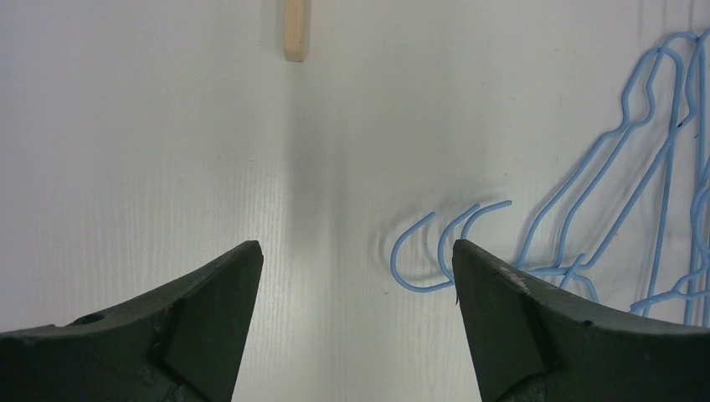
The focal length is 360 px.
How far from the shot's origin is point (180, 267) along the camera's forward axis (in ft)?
0.85

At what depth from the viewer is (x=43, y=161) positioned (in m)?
0.25

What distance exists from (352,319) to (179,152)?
0.571 ft

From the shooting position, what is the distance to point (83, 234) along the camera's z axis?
0.25m

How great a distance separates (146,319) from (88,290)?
238 mm

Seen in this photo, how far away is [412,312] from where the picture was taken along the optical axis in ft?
0.91

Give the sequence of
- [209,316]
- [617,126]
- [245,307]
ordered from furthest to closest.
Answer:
[617,126] > [245,307] > [209,316]

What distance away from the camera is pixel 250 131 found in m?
0.26

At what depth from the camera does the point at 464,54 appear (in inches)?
10.62

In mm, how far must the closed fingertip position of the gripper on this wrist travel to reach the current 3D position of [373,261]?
125

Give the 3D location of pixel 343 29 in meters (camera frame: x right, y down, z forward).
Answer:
(-0.012, -0.125, 0.260)

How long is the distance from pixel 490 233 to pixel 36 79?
339mm

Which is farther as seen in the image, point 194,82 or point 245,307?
point 194,82

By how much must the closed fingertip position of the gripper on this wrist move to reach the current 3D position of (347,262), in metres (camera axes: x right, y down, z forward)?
(-0.008, 0.026, 0.120)

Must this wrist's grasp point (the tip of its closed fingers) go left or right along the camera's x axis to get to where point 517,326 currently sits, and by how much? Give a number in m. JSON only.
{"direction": "right", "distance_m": 0.041}

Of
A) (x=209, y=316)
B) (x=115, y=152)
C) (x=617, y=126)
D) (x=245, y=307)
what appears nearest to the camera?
(x=209, y=316)

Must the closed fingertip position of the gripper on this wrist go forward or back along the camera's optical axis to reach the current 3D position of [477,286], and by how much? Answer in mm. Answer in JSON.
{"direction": "back", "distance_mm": 32}

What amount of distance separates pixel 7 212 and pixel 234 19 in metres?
0.20

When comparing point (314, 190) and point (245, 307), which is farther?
point (314, 190)

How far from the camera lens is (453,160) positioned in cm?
27.3

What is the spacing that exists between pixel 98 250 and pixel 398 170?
0.22m

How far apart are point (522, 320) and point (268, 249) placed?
207 millimetres

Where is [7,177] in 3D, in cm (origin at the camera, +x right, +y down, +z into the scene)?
(-24.1, -1.7, 24.4)

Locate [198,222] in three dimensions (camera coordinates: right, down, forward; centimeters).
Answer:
(-11.6, 1.4, 25.7)

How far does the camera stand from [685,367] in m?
0.05

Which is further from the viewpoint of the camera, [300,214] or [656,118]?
[656,118]

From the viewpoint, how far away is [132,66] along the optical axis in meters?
0.25
